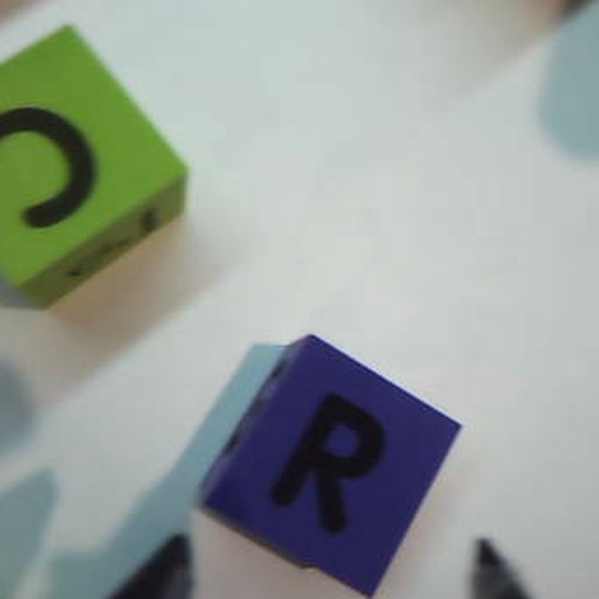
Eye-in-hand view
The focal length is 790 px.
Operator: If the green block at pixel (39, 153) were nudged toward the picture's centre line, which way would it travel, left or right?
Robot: right
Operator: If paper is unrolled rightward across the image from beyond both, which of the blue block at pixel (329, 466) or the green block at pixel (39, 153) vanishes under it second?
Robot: the blue block
